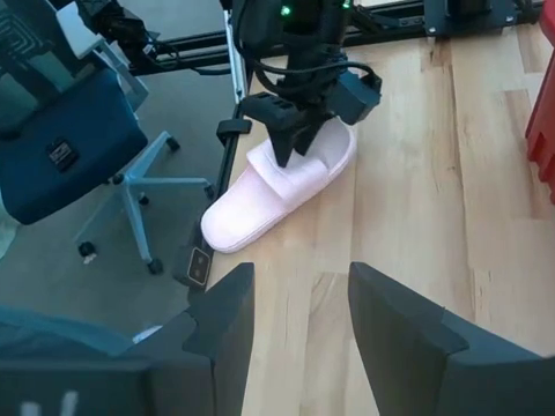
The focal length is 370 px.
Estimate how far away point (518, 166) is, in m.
0.473
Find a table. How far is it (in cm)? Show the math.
Pixel: (401, 173)
Endpoints: (213, 268), (544, 186)
Span in the image = √((544 − 213)² + (268 − 186)²) = 341 px
Actual span ≈ 44.1 cm
Depth = focal length × actual span ÷ span in the image = 370 × 44.1 ÷ 341 = 47.9 cm
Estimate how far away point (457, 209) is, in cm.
47.2
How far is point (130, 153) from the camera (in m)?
1.158
